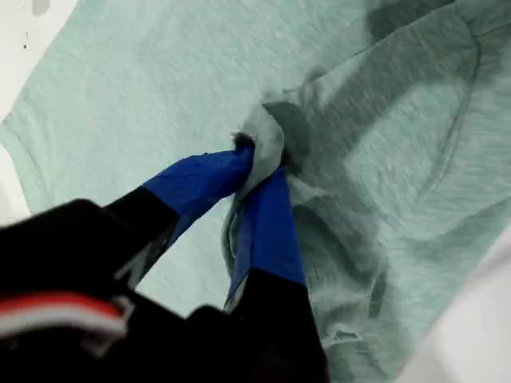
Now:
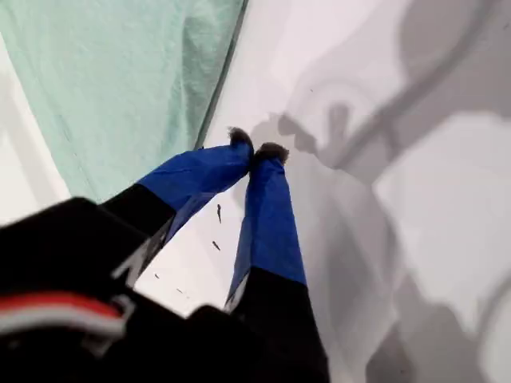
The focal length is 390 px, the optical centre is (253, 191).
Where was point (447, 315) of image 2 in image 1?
out of view
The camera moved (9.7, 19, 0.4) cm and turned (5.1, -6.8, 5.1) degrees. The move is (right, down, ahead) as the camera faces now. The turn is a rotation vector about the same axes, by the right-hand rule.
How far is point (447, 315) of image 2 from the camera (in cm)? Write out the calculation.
Match in image 1: out of view, so can't triangulate
Depth ~ 14.7 cm
